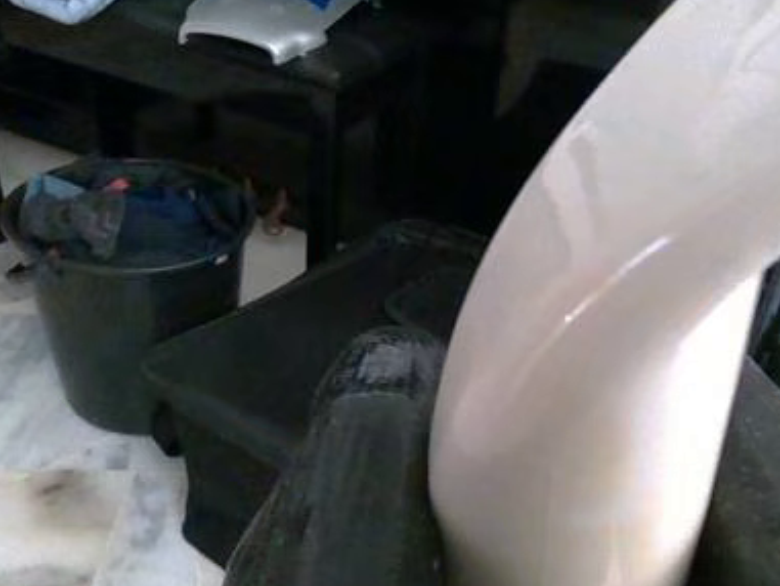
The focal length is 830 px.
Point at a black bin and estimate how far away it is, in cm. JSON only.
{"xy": [109, 310], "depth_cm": 89.8}
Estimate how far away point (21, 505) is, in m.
0.929
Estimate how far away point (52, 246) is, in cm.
90.2
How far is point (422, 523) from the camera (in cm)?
6.3
